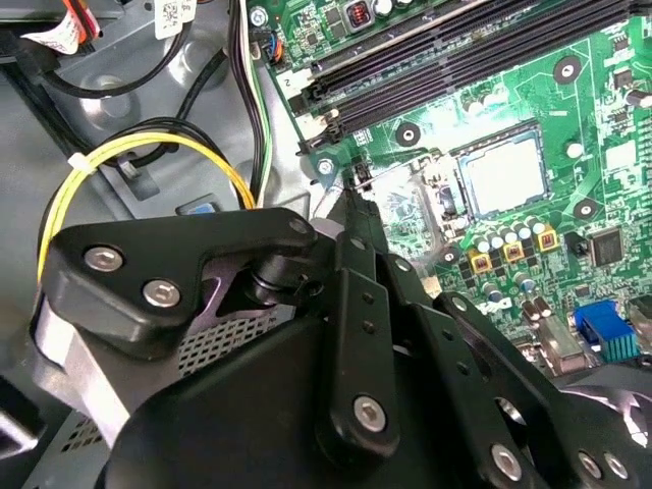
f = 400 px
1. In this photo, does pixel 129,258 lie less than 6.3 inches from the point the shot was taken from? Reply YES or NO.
YES
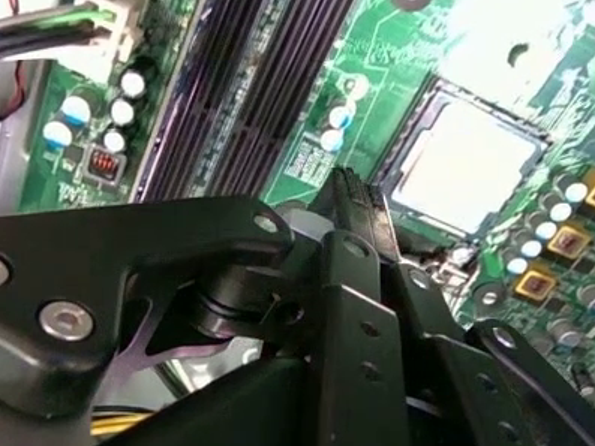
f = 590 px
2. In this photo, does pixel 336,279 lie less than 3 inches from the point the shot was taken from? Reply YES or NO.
NO
